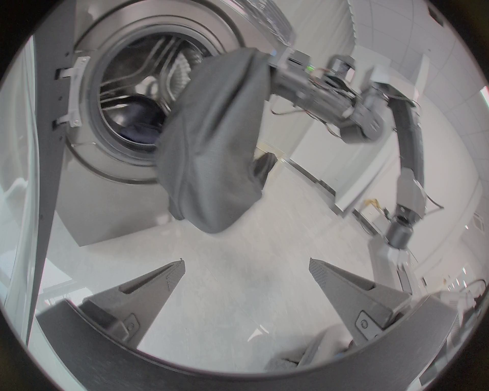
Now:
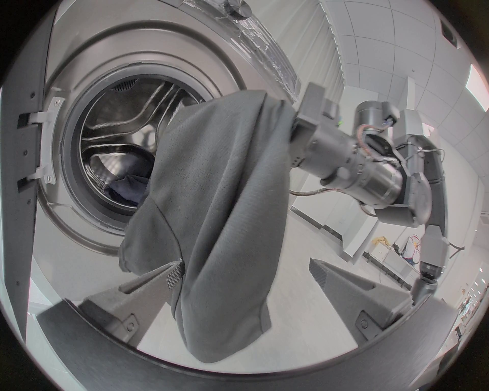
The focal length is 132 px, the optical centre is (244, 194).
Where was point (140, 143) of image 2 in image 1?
[143, 93]
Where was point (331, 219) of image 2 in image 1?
[327, 174]
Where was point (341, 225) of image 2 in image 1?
[336, 182]
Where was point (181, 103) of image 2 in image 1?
[181, 54]
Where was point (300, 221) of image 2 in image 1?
[298, 175]
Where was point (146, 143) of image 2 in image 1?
[149, 93]
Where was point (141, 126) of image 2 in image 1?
[143, 77]
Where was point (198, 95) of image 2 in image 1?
[200, 46]
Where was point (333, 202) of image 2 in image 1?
[330, 158]
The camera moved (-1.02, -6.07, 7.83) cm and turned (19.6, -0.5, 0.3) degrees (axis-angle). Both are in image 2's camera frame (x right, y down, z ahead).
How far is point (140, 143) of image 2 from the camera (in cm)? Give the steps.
Match in image 1: (143, 93)
Lens distortion: too large to triangulate
Depth by eye ≈ 35.7 cm
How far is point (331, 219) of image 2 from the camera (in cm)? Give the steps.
Match in image 1: (327, 174)
Lens distortion: too large to triangulate
Depth by eye ≈ 213.0 cm
